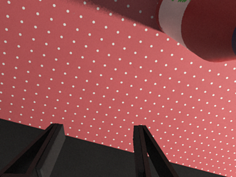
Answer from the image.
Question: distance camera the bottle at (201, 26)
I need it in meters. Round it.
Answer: Approx. 0.10 m

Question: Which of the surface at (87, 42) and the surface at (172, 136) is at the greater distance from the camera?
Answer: The surface at (172, 136)

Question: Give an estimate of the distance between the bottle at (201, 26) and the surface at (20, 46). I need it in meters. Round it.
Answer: Approx. 0.19 m

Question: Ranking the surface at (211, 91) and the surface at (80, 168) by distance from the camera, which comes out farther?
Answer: The surface at (80, 168)

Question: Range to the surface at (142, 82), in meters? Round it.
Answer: Approx. 0.22 m

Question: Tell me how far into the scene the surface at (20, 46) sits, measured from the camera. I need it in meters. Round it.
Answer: Approx. 0.19 m

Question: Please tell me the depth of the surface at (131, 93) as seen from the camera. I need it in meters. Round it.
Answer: Approx. 0.23 m

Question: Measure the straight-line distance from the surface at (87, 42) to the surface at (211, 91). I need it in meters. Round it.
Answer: Approx. 0.18 m

